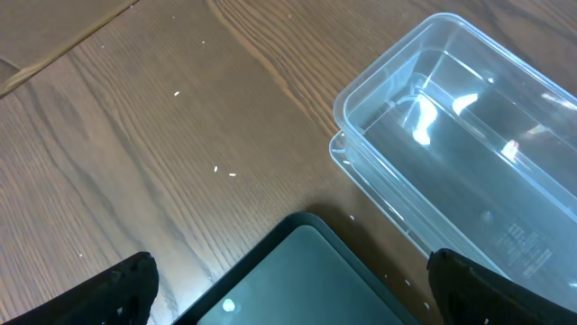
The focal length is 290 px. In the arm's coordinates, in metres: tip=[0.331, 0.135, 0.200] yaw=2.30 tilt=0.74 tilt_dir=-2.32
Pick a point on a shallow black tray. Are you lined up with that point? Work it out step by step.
Shallow black tray: at (306, 284)
Where the gripper would land, going straight down: (305, 254)
Offset right in the picture ≈ 0.002 m
Offset up in the picture ≈ -0.028 m
Picture right, in the arm's axes = (cos(yaw), sin(yaw)) = (cos(2.30), sin(2.30)) = (-0.666, 0.746)
Picture up, in the arm's axes = (-sin(yaw), cos(yaw)) = (-0.746, -0.666)
Move = offset right · picture right + offset up · picture up = 0.002 · (-0.666, 0.746) + (-0.028) · (-0.746, -0.666) = (0.020, 0.020) m
Goal = tip + move = (0.331, 0.135) + (0.020, 0.020) = (0.351, 0.155) m
Distance to move = √(0.020² + 0.020²) = 0.028 m
Lined up (within 0.02 m)? 0.028 ≥ 0.02, so no
